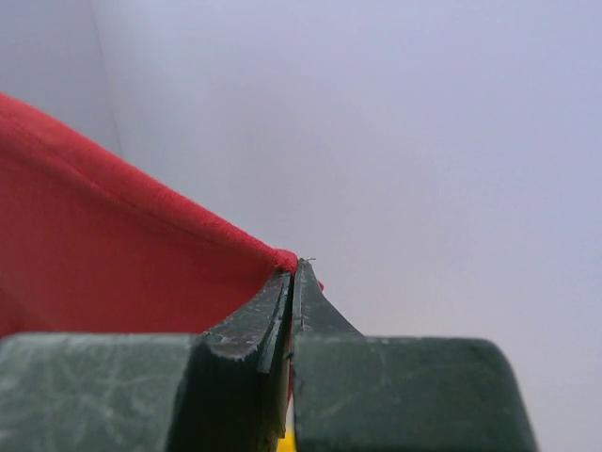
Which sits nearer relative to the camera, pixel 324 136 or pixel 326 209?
pixel 324 136

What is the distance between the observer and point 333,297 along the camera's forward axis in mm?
648

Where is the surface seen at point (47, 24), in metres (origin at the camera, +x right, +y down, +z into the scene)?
(-0.506, -0.385, 0.709)

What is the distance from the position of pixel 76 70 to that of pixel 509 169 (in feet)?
2.811

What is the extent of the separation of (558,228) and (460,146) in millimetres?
132

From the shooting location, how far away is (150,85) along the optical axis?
29.19 inches

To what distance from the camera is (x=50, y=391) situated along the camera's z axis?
0.102 ft

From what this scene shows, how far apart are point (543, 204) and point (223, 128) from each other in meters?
0.502

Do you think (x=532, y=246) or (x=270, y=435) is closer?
(x=270, y=435)

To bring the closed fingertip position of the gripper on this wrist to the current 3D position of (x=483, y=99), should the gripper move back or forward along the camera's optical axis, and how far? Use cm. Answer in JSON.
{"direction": "forward", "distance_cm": 23.1}

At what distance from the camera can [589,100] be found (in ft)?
1.083

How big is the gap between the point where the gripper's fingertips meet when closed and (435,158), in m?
0.342

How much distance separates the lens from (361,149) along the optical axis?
496 millimetres

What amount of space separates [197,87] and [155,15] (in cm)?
14.8

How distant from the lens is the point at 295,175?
0.588 meters

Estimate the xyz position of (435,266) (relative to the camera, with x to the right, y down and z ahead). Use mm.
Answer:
(170, 56, 493)

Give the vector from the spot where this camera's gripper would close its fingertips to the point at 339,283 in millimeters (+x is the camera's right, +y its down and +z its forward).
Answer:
(57, 82, 476)

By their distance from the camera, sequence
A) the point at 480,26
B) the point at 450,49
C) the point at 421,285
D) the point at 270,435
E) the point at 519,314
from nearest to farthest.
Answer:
the point at 270,435 → the point at 480,26 → the point at 450,49 → the point at 519,314 → the point at 421,285

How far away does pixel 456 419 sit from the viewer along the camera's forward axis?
0.030 metres

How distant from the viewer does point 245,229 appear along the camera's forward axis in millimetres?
730

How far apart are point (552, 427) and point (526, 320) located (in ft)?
0.533

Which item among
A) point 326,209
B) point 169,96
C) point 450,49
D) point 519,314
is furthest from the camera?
point 169,96

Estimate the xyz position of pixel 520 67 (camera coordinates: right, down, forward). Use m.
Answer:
(0.203, -0.150, 0.350)

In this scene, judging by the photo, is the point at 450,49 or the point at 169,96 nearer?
the point at 450,49

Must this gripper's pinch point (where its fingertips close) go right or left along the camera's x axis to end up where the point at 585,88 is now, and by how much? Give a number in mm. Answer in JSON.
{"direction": "right", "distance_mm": 254}

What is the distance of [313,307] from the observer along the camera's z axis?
0.096 meters
